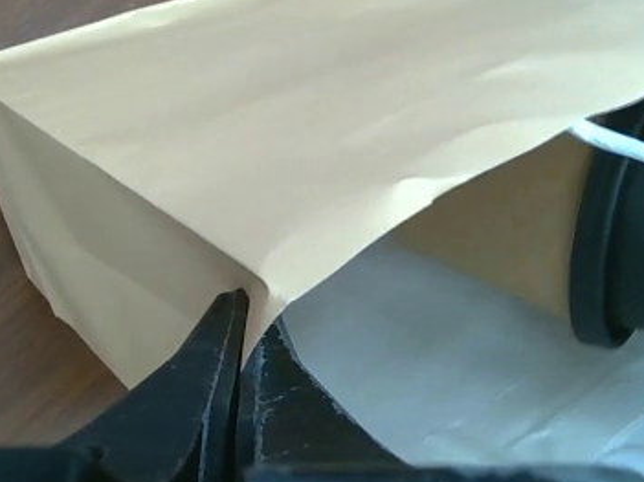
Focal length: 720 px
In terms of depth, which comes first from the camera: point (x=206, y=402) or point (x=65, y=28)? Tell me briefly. Point (x=206, y=402), by the look of it.
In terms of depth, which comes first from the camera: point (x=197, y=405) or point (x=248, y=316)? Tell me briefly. Point (x=197, y=405), by the look of it.
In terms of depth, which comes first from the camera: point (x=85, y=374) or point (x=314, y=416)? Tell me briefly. Point (x=314, y=416), by the look of it.
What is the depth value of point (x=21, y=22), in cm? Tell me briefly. Its depth is about 36.7cm.
